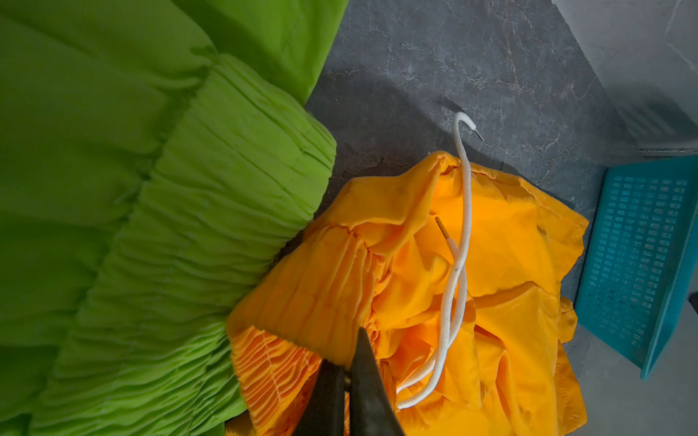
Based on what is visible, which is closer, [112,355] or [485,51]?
[112,355]

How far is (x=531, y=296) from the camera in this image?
26.6 centimetres

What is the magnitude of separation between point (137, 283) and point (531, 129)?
35.9cm

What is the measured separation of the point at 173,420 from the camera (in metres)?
0.089

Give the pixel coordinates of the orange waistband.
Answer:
[287,362]

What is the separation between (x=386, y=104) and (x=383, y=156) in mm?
33

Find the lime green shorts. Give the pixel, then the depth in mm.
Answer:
[151,188], 60 mm

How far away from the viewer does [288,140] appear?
0.080 meters

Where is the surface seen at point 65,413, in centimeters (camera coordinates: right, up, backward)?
(-7.6, -5.1, -6.6)

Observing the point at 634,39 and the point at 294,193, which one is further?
the point at 634,39

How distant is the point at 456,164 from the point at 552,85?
240 mm

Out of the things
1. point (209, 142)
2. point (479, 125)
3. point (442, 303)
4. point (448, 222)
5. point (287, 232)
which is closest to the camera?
point (209, 142)

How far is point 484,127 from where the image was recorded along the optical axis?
0.236 metres

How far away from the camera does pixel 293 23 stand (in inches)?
3.81

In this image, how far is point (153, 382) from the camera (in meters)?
0.080

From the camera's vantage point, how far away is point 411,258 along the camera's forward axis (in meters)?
0.122

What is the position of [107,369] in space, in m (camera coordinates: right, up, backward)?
(-0.066, -0.042, -0.067)

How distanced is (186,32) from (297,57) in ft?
0.159

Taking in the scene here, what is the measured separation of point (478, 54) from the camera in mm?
214
